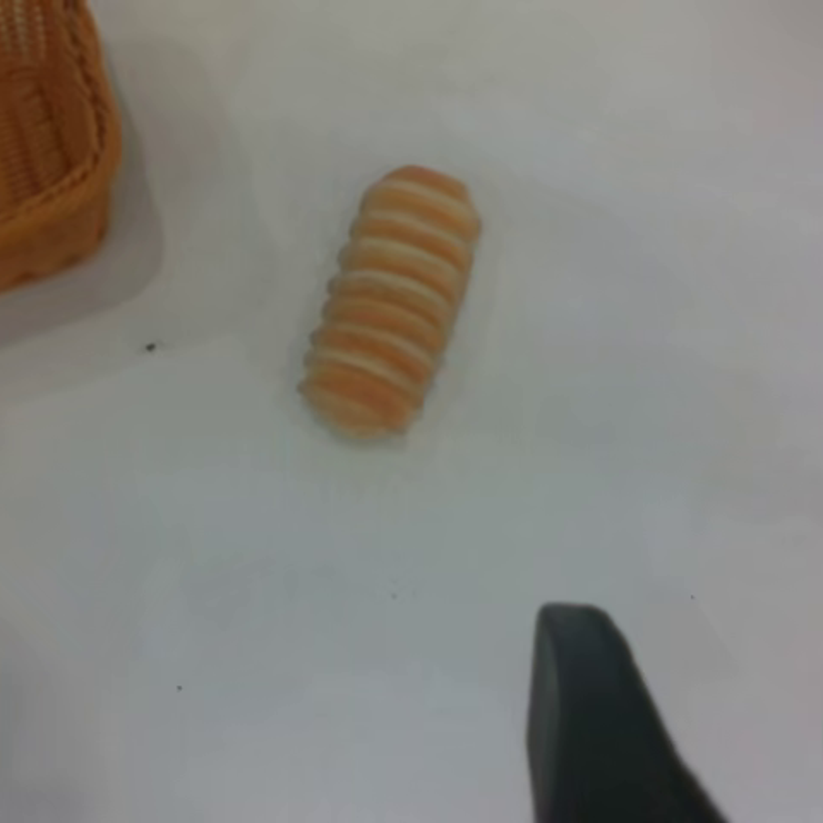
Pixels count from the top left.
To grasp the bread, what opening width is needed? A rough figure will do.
roughly 6 centimetres

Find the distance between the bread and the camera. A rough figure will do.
roughly 50 centimetres

